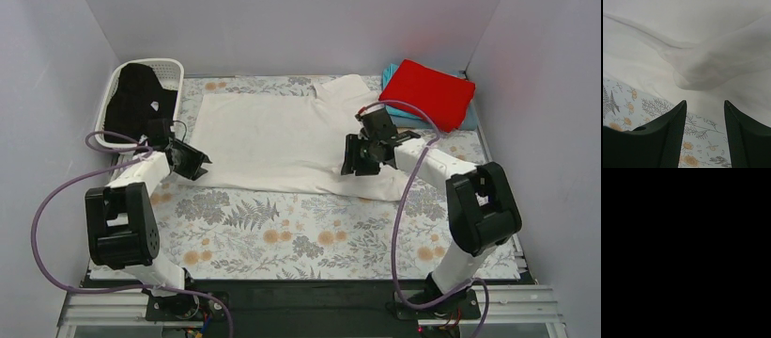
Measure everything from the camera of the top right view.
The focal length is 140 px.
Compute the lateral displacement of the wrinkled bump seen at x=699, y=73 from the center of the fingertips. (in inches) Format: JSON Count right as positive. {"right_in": -0.3}
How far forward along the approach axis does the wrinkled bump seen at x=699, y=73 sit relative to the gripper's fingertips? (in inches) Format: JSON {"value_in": 2.0}
